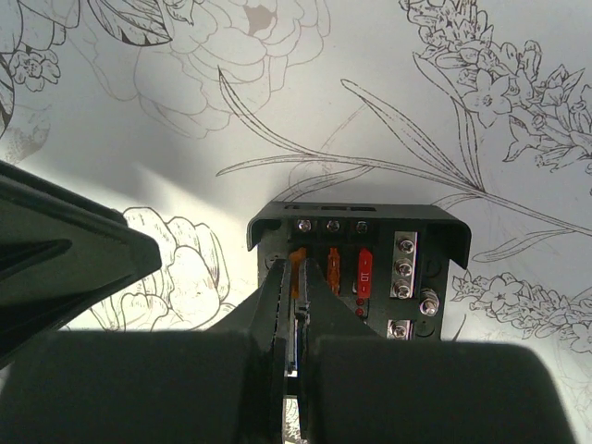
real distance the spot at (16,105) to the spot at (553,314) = 285 millimetres
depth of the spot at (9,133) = 179 millimetres
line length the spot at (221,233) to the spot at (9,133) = 116 millimetres
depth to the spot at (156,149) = 175 millimetres
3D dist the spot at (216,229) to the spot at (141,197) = 41 millimetres
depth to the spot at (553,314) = 180 millimetres
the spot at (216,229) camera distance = 183 millimetres
